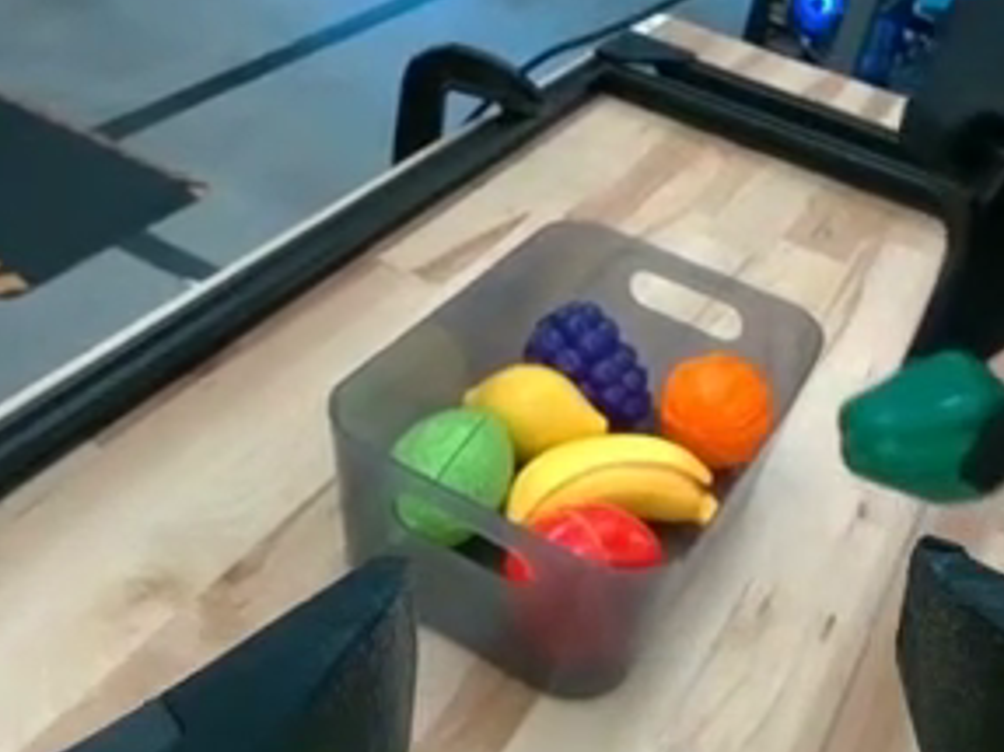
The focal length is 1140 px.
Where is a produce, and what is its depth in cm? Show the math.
Position in the image: (522, 393)
Opposite edges: (497, 371), (569, 443)
Apparent size = sqrt((569 - 497)**2 + (443 - 371)**2) = 102 px
Real size ~ 4.5 cm
Distance = focal length * real size / apparent size = 1140 * 4.5 / 102 = 50.3 cm
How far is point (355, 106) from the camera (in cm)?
267.5
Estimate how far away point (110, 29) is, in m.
2.81
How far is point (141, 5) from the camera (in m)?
2.95
